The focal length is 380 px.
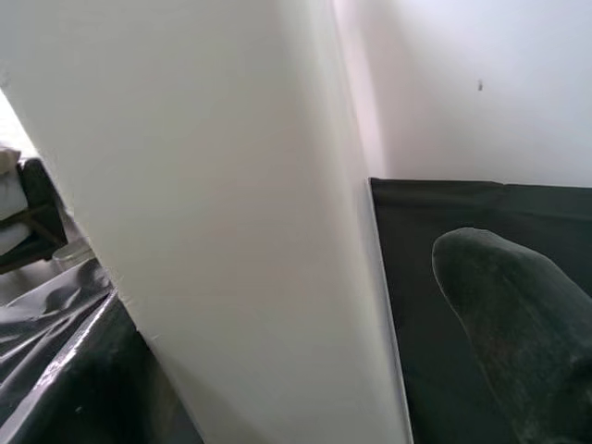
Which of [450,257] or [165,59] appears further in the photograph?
[450,257]

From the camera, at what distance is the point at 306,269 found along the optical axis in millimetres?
58

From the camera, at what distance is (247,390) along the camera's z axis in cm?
6.6

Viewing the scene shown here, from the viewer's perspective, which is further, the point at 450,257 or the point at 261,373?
the point at 450,257

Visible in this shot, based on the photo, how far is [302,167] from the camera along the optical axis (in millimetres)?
54

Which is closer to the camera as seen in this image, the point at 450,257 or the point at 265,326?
the point at 265,326

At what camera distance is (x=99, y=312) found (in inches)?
2.51

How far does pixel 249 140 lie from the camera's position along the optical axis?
0.174 ft

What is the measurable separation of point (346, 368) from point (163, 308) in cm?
3.3

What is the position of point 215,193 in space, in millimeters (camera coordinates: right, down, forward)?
(-12, -3, 55)

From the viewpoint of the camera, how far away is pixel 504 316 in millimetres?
68

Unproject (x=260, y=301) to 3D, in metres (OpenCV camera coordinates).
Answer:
(-0.006, 0.013, 0.059)

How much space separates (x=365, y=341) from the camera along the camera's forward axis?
6.3 cm

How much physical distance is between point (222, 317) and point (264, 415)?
2.2 centimetres

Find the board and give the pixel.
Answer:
(230,230)

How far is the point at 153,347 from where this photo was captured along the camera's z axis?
6.3 cm

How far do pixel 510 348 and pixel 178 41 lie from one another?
0.07 meters

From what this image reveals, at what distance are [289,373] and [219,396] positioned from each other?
0.53 inches
